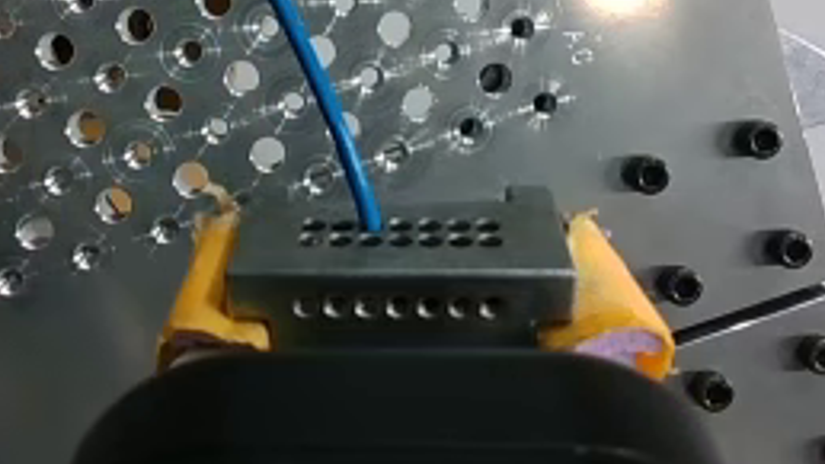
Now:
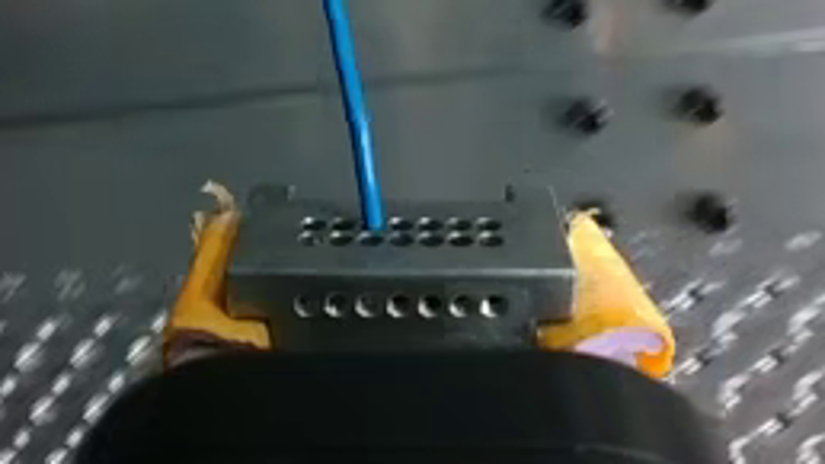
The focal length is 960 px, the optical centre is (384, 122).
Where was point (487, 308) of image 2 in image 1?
moved
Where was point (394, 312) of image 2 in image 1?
moved
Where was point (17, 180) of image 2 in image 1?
out of view
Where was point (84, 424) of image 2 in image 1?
out of view
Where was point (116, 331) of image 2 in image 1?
out of view
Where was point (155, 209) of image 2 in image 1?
out of view
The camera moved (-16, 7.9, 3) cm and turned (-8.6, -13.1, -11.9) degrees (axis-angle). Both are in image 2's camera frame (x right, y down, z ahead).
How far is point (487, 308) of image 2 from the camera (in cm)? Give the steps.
In image 1: it moved, so can't triangulate
Depth by eye ≈ 11.2 cm
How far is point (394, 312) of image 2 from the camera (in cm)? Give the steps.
In image 1: it moved, so can't triangulate
Depth by eye ≈ 11.2 cm
